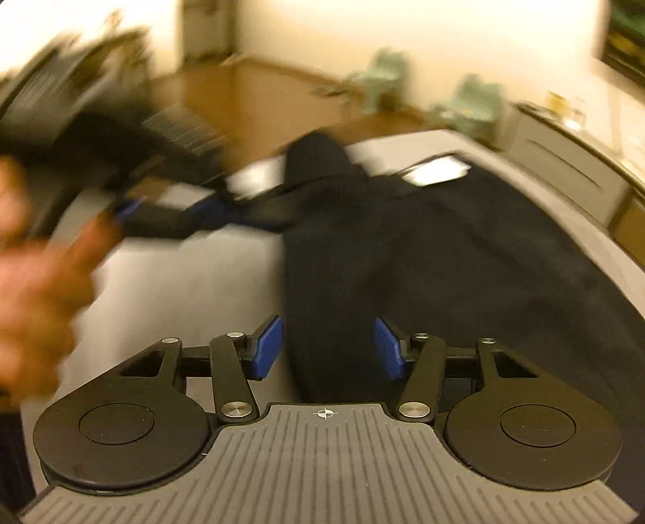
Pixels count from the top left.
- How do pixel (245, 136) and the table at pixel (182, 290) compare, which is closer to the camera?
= table at pixel (182, 290)
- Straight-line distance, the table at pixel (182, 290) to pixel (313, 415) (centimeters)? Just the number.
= 18.4
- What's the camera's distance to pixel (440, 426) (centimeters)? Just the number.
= 5.6
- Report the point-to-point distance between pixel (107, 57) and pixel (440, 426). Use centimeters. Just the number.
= 401.1
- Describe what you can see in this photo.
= A black and grey gripper with blue-padded fingers points toward a dark piece of clothing spread on a pale work surface. On the left, a blurry hand holds another dark device that reaches toward the cloth. In the background are a wooden floor, pale green chairs and a cabinet against a light wall.
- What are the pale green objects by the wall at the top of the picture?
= Chairs
